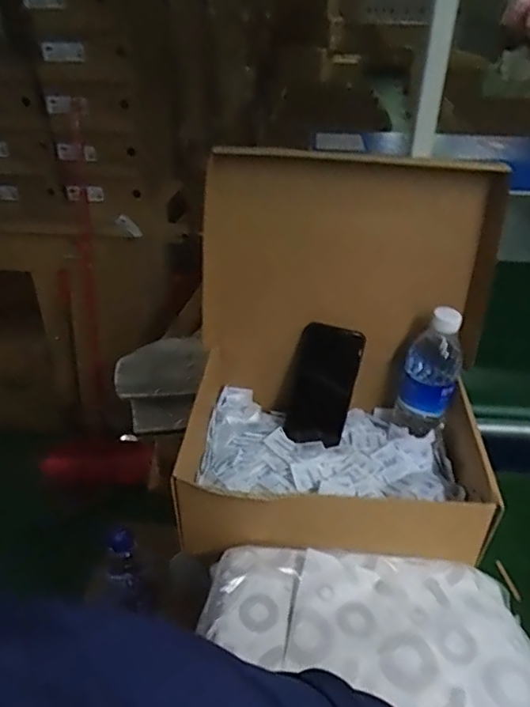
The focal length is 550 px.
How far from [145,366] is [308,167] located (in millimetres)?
664

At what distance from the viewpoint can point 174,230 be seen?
6.783 ft

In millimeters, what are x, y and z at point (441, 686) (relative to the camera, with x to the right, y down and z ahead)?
(147, 277, 460)

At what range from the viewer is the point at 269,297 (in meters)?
0.679

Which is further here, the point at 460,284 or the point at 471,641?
the point at 460,284

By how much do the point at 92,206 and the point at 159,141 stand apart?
241 millimetres

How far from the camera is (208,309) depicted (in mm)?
675

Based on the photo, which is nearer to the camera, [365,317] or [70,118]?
[365,317]

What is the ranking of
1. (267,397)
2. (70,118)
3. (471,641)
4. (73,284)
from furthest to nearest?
(73,284) > (70,118) > (267,397) > (471,641)

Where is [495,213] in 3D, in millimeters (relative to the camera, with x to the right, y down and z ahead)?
(249, -152, 596)

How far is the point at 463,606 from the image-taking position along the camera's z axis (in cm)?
52.2

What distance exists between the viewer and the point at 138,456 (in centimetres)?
161.8

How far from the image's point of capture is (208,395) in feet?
2.245

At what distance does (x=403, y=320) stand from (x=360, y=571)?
30.6cm

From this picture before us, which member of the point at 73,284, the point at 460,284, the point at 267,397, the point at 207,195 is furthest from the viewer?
the point at 73,284

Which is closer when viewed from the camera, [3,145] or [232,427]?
[232,427]

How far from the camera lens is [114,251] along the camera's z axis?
1.382 meters

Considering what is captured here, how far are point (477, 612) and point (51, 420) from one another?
1.322 meters

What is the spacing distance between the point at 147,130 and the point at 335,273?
925mm

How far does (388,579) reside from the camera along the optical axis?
1.778 feet

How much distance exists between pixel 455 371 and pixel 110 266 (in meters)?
1.008

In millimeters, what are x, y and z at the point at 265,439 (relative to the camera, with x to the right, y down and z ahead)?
(0, 107, 691)

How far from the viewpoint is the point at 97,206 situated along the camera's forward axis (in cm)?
144.1
